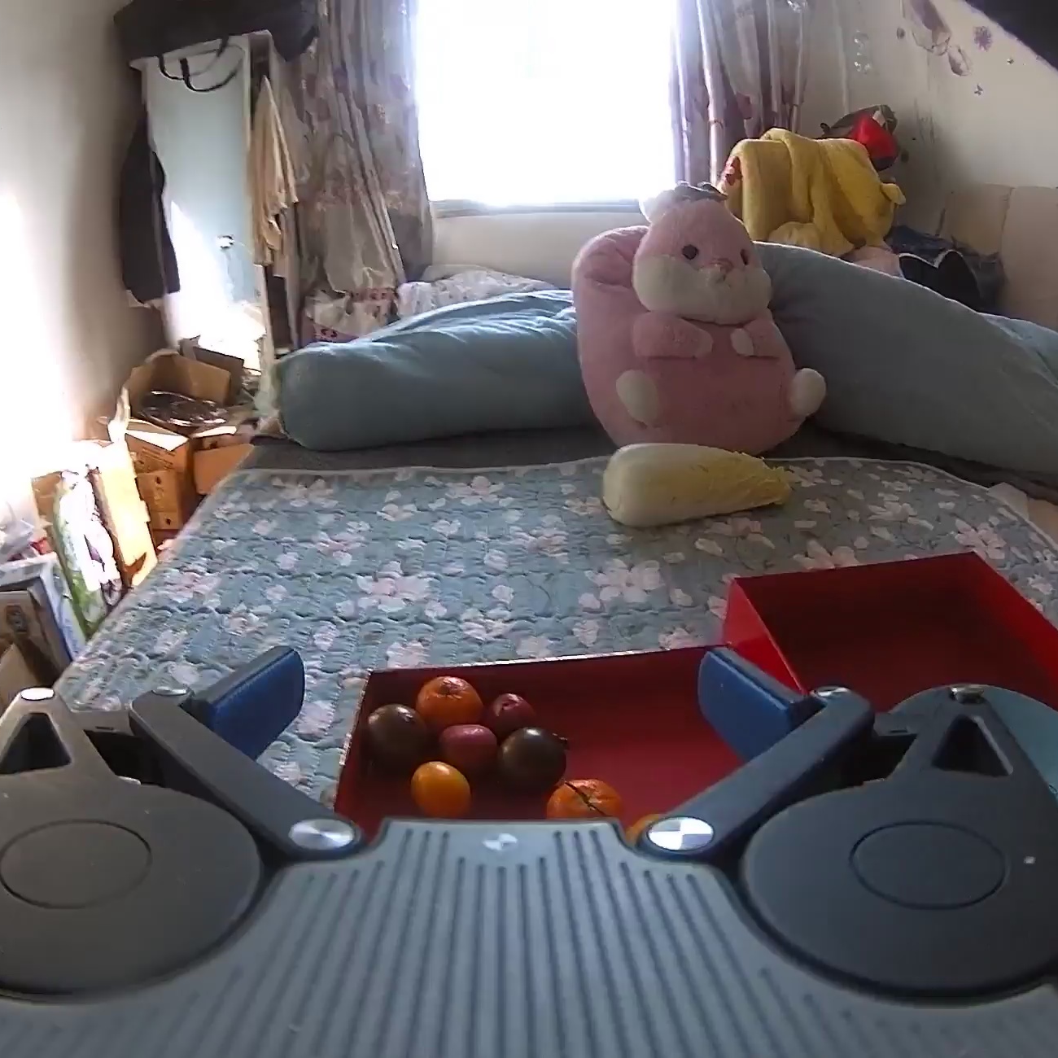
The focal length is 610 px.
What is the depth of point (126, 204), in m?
1.69
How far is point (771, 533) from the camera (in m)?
0.54
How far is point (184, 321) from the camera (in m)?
2.03
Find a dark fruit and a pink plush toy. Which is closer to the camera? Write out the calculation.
Dark fruit: at (531, 758), depth ≈ 31.6 cm
Pink plush toy: at (685, 354), depth ≈ 70.2 cm
Depths: 31.6 < 70.2
Answer: dark fruit
